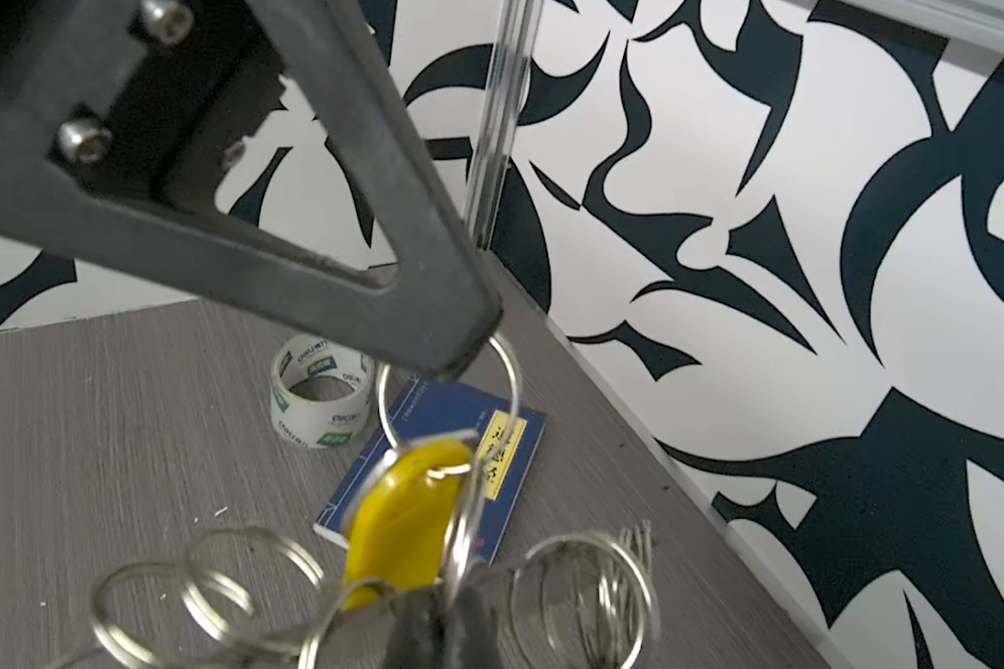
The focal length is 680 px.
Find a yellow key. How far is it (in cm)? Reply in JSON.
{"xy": [426, 491], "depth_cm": 11.2}
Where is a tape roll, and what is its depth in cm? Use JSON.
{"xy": [319, 423], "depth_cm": 55.2}
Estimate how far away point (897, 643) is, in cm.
47.8
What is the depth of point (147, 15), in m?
0.10
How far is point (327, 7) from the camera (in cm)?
9.6
